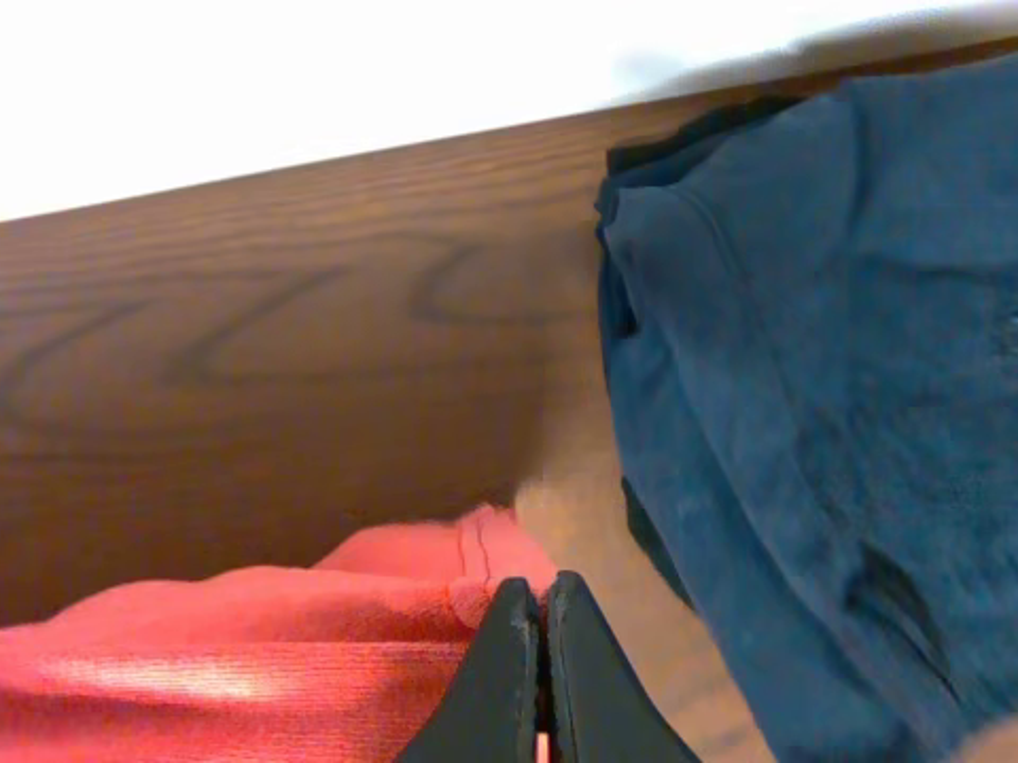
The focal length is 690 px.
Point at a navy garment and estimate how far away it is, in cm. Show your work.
Pixel: (913, 274)
Endpoints: (890, 76), (1011, 711)
Span in the image = √((1011 - 890)² + (711 - 76)²) = 646 px
Actual span ≈ 24.7 cm
Distance from the camera = focal length × actual span / span in the image = 690 × 24.7 / 646 = 26.4 cm
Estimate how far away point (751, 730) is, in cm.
32.7
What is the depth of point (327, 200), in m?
0.387
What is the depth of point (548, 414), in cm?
36.0
